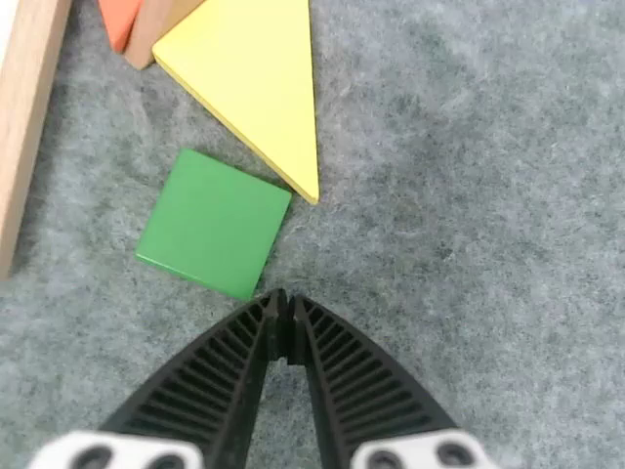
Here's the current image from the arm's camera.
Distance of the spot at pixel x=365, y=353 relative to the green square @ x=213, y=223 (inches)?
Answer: 2.2 inches.
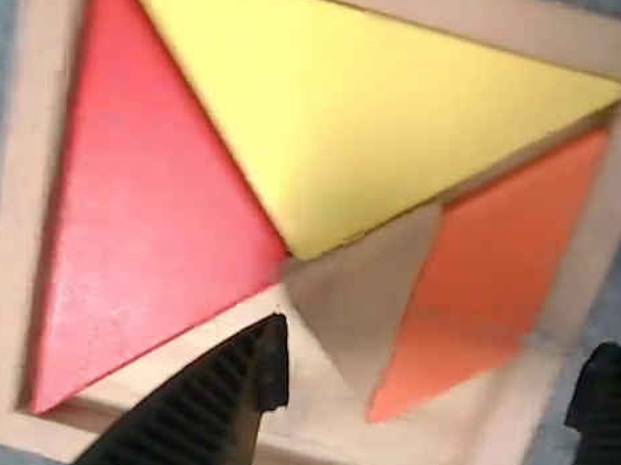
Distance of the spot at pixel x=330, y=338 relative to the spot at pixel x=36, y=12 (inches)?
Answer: 3.4 inches.
